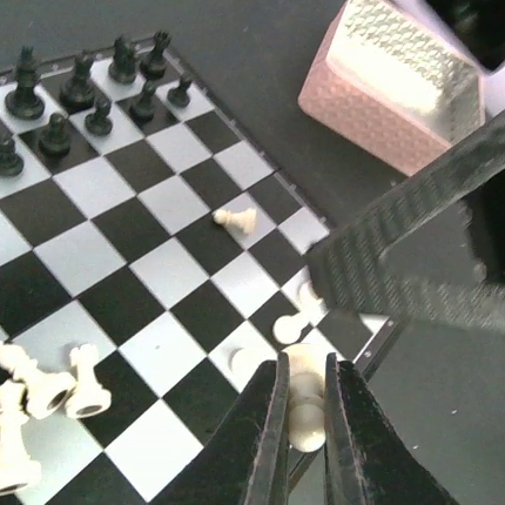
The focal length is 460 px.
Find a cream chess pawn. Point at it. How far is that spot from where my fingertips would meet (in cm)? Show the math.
Where the fingertips would meet: at (309, 385), depth ≈ 9.6 cm
Cream chess pawn: at (88, 399), depth ≈ 19.0 cm
Forward = object depth - fingertip depth = 19.0 - 9.6 = 9.4 cm
Right of the fingertips ≈ -9.1 cm
Down from the fingertips ≈ 3.9 cm
Distance = √(forward² + right² + down²) = √(9.4² + (-9.1)² + 3.9²) = 13.7 cm
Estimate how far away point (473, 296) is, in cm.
9.6
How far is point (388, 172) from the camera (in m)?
0.422
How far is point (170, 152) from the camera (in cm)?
29.4
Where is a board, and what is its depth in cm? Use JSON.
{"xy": [96, 247], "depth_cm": 24.0}
